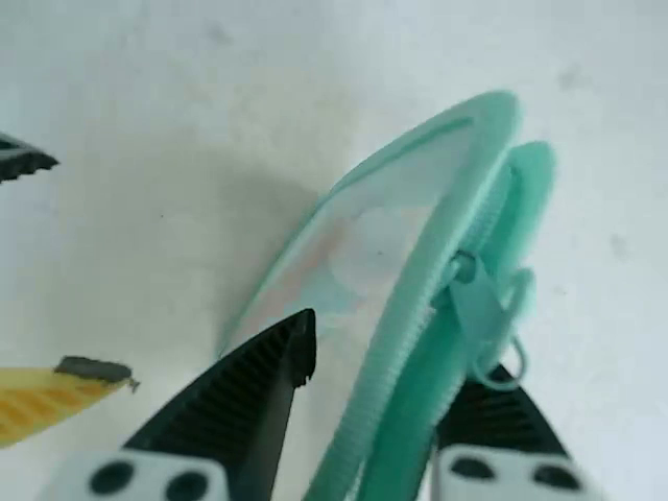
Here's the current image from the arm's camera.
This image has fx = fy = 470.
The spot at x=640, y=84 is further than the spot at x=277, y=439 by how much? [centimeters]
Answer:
Approximately 19.8 centimetres.
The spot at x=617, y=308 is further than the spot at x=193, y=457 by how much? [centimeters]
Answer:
Approximately 23.0 centimetres.
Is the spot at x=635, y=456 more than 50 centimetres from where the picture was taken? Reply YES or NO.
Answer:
NO
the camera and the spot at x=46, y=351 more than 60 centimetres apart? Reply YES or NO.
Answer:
NO
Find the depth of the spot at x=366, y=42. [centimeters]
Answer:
27.7 centimetres from the camera.
